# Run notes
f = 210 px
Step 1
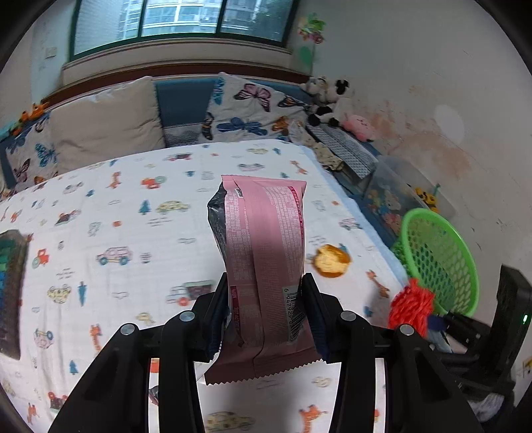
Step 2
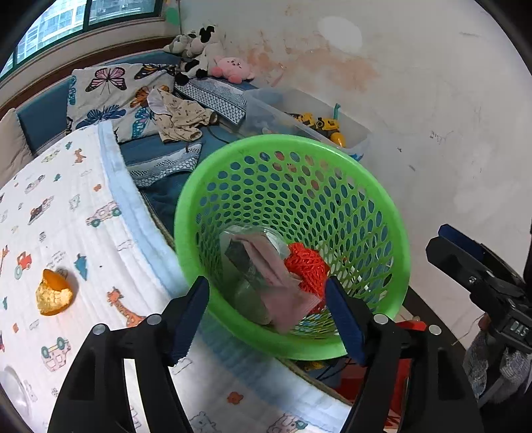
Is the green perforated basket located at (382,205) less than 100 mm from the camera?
nope
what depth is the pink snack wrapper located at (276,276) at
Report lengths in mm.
206 mm
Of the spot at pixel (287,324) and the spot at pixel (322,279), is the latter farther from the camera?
yep
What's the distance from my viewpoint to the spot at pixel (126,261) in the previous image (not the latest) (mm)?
211 mm
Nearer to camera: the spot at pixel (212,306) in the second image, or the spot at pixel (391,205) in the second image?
the spot at pixel (212,306) in the second image
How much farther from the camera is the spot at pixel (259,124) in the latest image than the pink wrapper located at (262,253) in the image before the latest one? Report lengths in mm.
563 mm
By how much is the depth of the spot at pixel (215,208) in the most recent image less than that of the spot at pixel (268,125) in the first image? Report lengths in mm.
738 mm
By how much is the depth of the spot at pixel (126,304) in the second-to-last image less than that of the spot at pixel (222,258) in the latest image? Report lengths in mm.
118 mm
